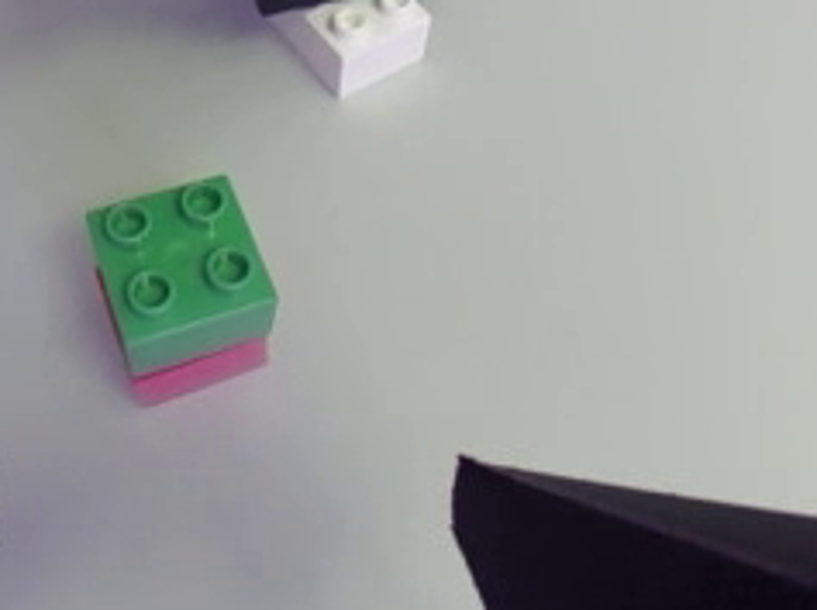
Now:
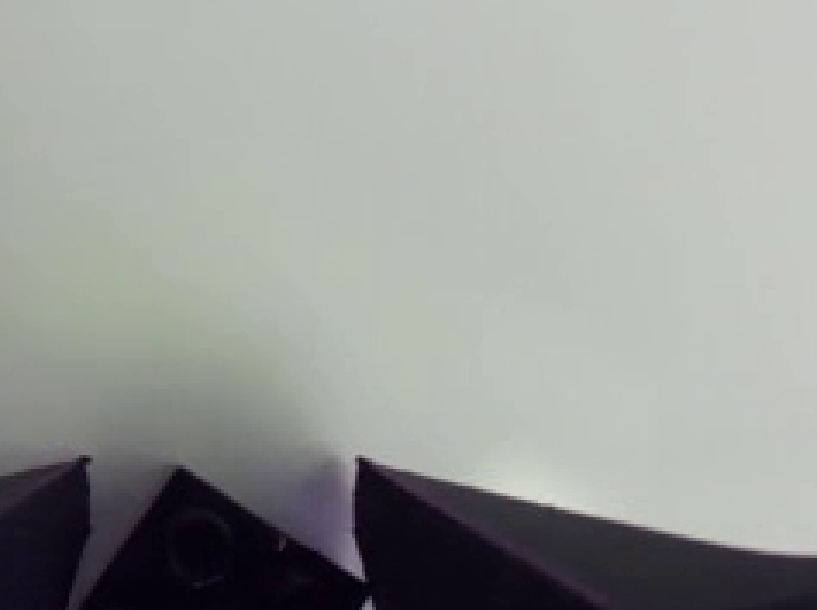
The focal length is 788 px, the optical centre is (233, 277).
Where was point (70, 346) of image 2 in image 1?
out of view
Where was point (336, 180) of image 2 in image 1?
hidden
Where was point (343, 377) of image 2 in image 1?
out of view
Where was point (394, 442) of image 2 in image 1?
out of view
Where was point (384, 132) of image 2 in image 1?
hidden
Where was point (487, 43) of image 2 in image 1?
out of view
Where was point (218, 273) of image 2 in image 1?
out of view
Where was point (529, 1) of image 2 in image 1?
out of view
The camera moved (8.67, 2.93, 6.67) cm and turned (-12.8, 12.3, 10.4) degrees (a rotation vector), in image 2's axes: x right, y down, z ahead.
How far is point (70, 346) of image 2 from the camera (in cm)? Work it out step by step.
Match in image 1: out of view, so can't triangulate
Depth by eye ≈ 11.7 cm
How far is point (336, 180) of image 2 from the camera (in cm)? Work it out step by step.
Match in image 1: hidden, so can't triangulate
Depth by eye ≈ 12.6 cm
